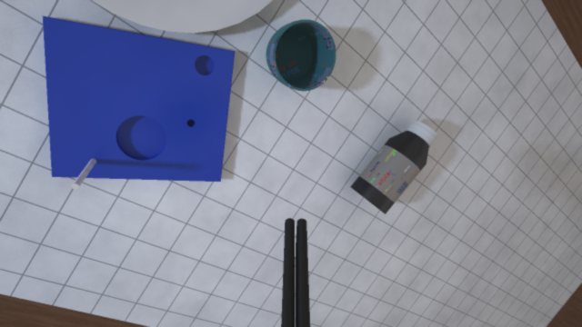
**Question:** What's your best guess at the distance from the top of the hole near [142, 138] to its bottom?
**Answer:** approximately 0.007 metres

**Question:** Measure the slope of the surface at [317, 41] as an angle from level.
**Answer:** approximately 82 degrees

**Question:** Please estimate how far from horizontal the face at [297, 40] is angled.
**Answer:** approximately 0 degrees

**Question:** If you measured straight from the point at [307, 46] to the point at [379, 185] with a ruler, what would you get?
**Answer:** approximately 0.149 metres

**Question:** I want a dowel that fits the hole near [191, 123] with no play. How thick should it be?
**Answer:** approximately 0.006 metres

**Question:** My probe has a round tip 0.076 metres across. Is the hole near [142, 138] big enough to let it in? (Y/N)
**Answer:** N

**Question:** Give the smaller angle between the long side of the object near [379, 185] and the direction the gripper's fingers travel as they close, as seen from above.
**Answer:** approximately 51 degrees

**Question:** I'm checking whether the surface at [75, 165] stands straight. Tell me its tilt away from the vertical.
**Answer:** approximately 90 degrees

